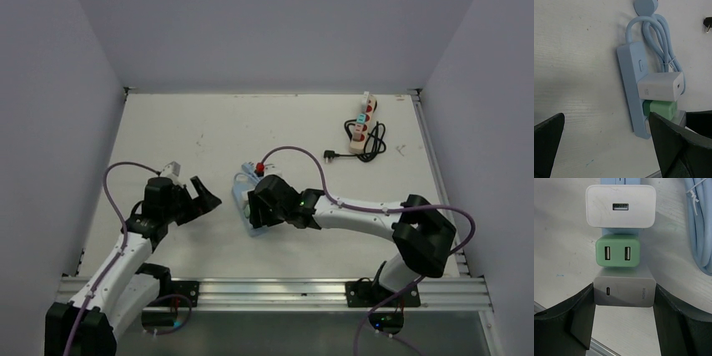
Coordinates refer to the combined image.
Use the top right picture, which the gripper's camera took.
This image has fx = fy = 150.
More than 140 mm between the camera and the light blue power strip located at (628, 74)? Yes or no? yes
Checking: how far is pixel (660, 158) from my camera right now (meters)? The camera is 0.115 m from pixel (660, 158).
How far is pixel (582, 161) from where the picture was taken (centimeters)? I'd say 22.2 cm.
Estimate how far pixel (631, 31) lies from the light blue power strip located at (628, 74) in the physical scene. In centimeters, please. ~8.1 cm
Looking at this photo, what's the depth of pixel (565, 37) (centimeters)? Roughly 18.2 cm.
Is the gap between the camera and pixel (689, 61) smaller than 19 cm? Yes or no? no
